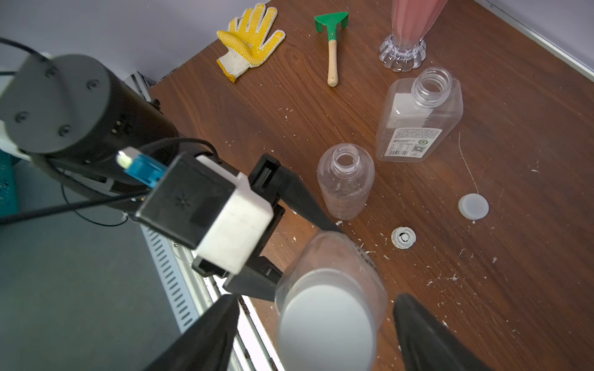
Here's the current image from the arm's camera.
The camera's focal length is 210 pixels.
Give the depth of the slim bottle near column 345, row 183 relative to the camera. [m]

That's 0.244 m.

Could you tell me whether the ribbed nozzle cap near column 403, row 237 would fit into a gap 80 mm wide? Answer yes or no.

yes

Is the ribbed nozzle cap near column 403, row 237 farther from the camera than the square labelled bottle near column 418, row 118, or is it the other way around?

That's the ribbed nozzle cap.

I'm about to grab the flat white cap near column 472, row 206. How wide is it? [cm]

About 4.8 cm, judging by the image.

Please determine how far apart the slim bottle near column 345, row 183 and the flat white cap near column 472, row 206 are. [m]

Somewhere around 0.255 m.

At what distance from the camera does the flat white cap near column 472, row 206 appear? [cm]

I'd say 34.7 cm.

